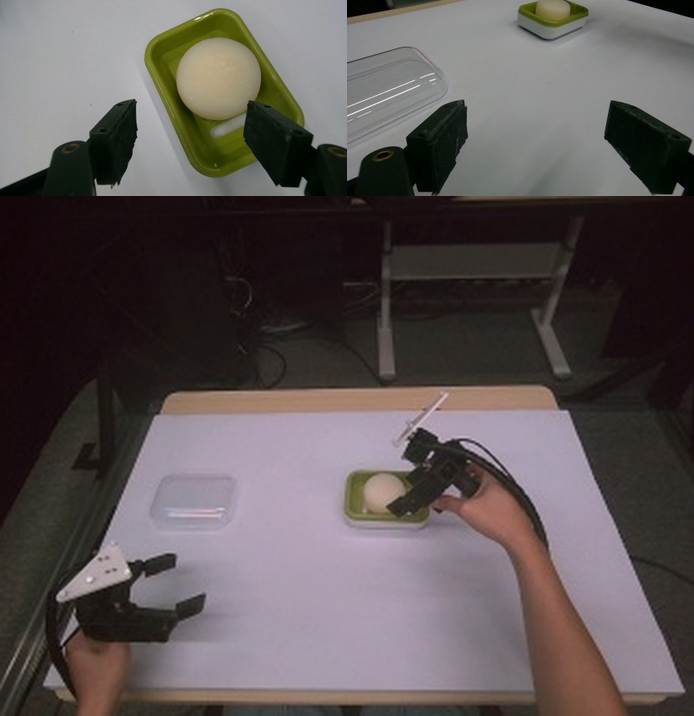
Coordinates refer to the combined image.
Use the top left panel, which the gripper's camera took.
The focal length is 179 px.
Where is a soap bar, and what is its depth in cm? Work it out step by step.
Position in the image: (218, 77)
Edges: (180, 59), (255, 97)
Size in pixels = sqrt((255 - 180)^2 + (97 - 59)^2) = 84 px
Real size ≈ 6.4 cm
Depth = focal length * real size / size in pixels = 179 * 6.4 / 84 = 13.6 cm
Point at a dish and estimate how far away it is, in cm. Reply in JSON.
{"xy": [164, 52], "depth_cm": 17.1}
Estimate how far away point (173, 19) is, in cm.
20.1
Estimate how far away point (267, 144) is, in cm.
7.9
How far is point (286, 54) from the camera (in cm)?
17.6
